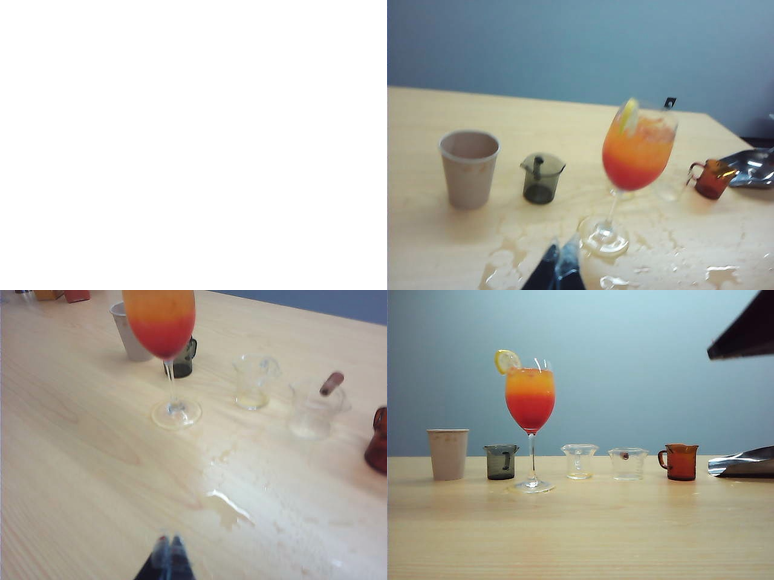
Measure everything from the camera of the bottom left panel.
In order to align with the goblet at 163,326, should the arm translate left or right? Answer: left
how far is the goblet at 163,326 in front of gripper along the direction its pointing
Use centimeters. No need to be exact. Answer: 24
